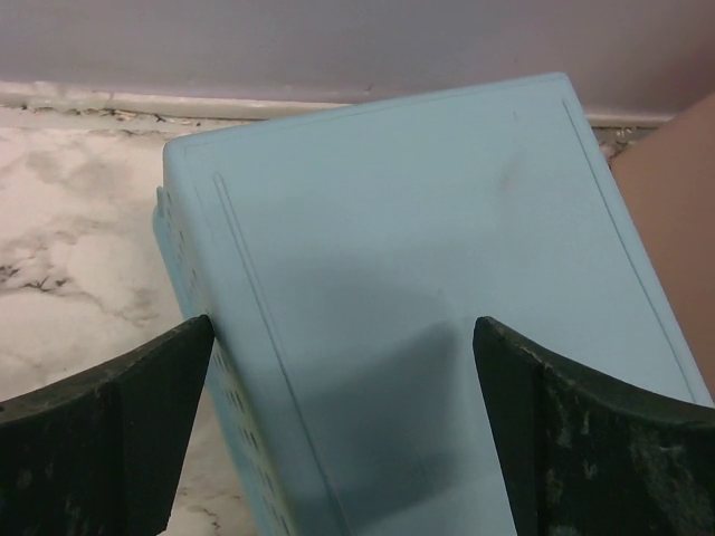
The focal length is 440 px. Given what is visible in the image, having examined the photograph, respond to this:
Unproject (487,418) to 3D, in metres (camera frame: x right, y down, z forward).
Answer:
(0.044, 0.051, 0.152)

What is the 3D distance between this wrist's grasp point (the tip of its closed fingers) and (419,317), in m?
0.03

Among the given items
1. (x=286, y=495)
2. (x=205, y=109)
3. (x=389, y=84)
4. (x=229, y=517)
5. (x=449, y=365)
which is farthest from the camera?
(x=389, y=84)

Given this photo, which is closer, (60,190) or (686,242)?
(60,190)

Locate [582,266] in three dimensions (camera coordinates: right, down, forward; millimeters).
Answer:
(91, -2, 178)

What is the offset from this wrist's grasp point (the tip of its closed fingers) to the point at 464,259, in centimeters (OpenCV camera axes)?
(4.4, -2.4, 1.4)

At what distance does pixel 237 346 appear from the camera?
0.441ft

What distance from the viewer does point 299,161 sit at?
153 millimetres

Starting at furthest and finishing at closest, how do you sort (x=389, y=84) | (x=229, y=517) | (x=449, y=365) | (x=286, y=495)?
1. (x=389, y=84)
2. (x=229, y=517)
3. (x=449, y=365)
4. (x=286, y=495)

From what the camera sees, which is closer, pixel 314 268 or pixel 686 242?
pixel 314 268

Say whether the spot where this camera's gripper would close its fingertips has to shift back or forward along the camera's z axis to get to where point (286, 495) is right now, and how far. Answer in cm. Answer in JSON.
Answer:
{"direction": "back", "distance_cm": 2.0}

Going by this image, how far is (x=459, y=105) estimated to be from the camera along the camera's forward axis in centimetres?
17.8

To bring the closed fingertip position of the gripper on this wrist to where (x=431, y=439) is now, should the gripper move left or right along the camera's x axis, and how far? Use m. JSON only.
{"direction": "right", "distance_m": 0.029}

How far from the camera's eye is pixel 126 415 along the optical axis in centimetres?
9.5

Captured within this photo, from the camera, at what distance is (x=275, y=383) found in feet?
0.44

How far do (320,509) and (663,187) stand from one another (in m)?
0.29

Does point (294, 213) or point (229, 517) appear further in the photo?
point (229, 517)

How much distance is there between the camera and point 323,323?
143 millimetres

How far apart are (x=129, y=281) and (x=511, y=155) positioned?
0.18 metres

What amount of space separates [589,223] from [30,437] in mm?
194

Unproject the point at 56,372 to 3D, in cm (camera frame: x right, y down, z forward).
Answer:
(-12.8, 4.3, 18.2)

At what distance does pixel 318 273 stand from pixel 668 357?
0.492ft

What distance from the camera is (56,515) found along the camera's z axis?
0.07m

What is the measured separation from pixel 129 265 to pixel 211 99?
0.10 metres

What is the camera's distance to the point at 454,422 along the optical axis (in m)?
0.15

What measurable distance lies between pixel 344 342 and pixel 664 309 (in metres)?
0.14

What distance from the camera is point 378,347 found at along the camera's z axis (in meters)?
0.15
